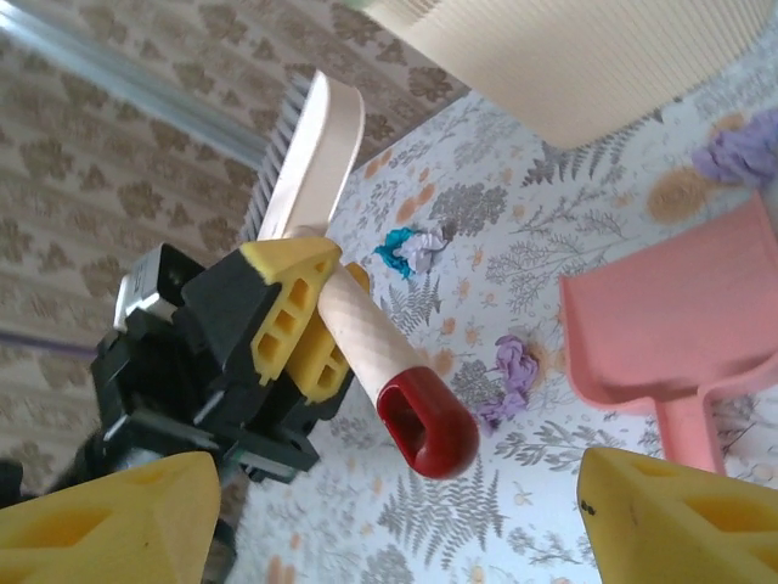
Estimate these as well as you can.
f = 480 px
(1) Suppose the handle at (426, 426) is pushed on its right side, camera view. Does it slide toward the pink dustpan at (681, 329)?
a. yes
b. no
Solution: b
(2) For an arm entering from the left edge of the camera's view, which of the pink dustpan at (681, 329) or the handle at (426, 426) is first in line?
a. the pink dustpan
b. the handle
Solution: b
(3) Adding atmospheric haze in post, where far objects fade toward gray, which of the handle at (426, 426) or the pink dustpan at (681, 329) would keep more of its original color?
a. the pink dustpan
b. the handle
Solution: b
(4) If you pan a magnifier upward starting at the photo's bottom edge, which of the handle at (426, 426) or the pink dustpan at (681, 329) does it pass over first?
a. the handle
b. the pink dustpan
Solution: a
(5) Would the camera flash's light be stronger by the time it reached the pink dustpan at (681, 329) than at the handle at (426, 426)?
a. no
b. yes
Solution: a
